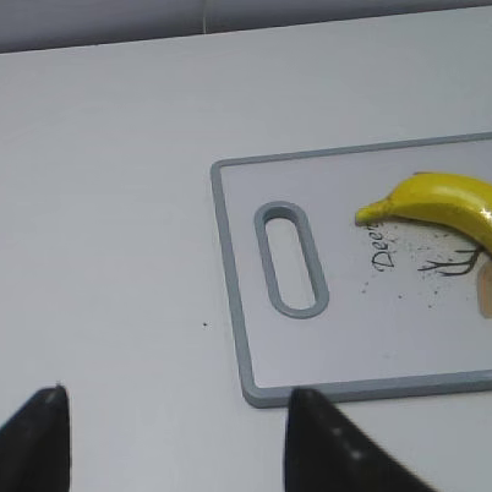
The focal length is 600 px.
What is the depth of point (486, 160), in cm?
48.3
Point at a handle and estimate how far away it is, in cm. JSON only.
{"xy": [275, 211], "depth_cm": 47.0}
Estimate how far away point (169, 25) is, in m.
0.674
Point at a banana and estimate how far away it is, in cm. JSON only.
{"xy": [474, 206], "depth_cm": 41.2}
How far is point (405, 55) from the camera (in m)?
0.594
